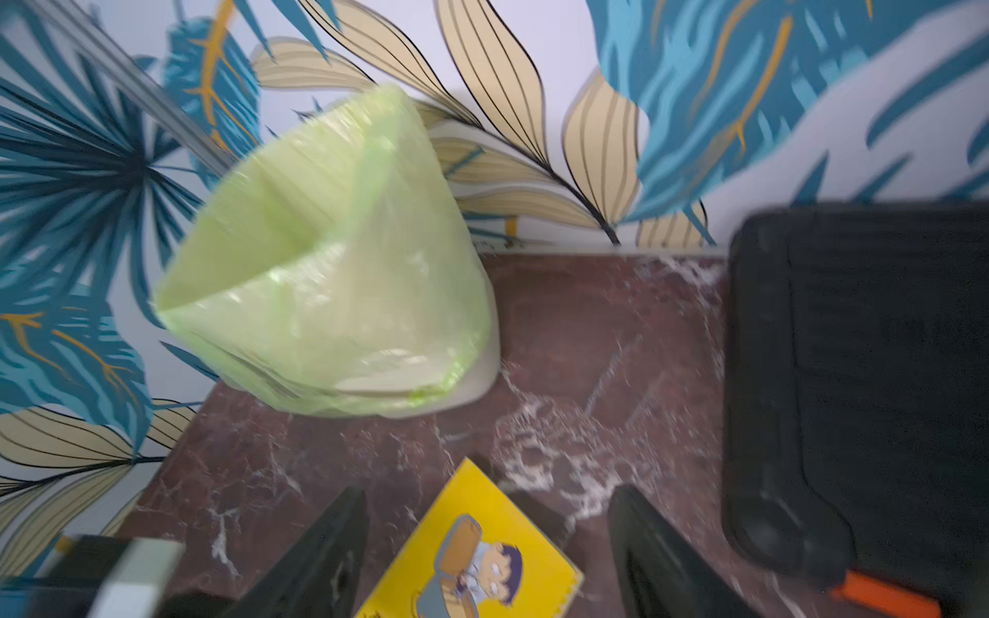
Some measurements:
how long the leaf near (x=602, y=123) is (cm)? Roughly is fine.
Estimated 15 centimeters.
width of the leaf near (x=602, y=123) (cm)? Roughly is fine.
roughly 8 centimeters
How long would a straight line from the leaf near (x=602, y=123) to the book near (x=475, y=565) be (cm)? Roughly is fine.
My estimate is 42 centimeters.
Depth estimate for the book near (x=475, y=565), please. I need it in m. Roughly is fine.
It's about 0.31 meters away.
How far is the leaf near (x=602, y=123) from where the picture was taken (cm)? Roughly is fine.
Approximately 36 centimeters.
